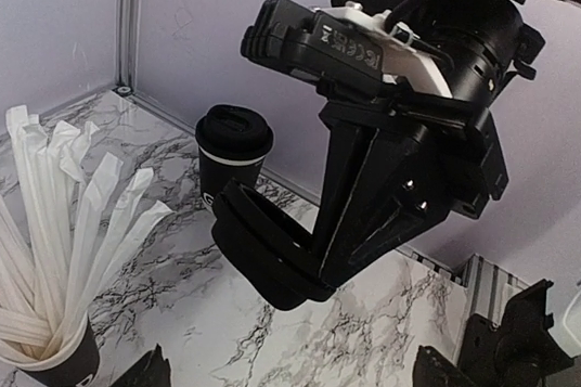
**Question:** Please check if the black lid seen at <231, 132>'s width goes beyond 12 centimeters. Format: JSON
**Answer:** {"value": false}

**Question:** Estimate the camera's range to the black lid seen at <231, 132>. Report lengths in cm. Format: JSON
**Answer:** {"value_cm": 39.2}

